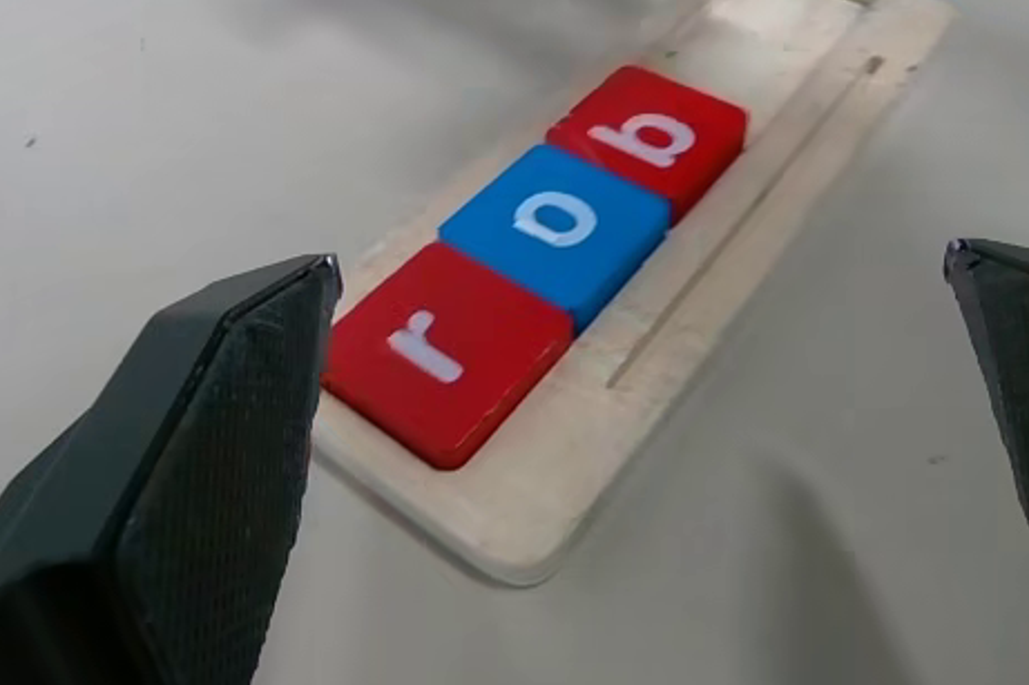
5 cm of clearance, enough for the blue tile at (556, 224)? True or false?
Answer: true
